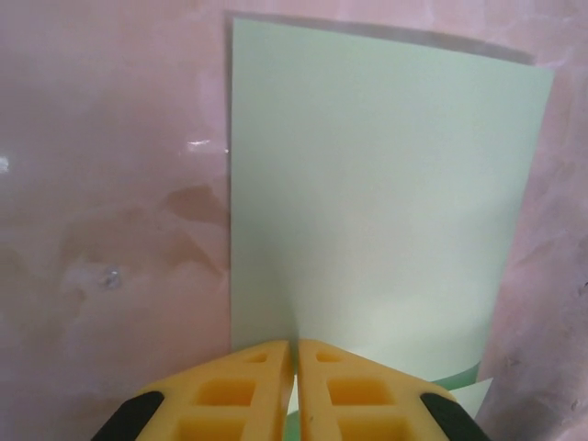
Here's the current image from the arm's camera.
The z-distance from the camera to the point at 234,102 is 7.3 cm.
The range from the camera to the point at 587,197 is 14.3 cm.
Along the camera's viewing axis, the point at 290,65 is 7.7 cm out.
